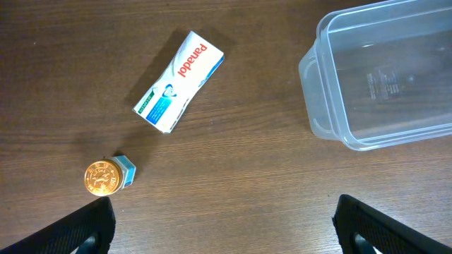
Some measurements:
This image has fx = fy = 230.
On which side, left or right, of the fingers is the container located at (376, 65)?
right
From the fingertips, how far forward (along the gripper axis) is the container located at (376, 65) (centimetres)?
25 cm
